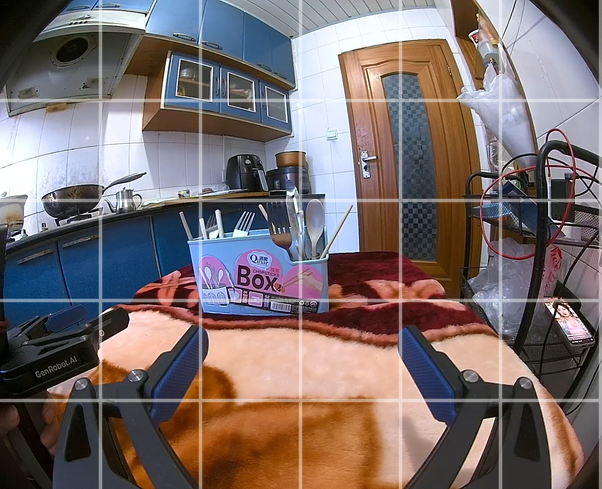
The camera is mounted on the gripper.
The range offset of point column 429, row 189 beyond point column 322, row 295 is 0.930 meters.
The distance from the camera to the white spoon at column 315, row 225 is 0.314 meters.
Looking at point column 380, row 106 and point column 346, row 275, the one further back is point column 380, row 106.
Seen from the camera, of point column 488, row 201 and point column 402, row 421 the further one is point column 488, row 201.
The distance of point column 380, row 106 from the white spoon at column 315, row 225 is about 1.382 meters.
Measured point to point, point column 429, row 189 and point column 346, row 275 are 1.164 meters apart.
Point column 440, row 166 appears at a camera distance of 1.142 meters.
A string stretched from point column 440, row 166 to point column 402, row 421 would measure 1.463 meters.
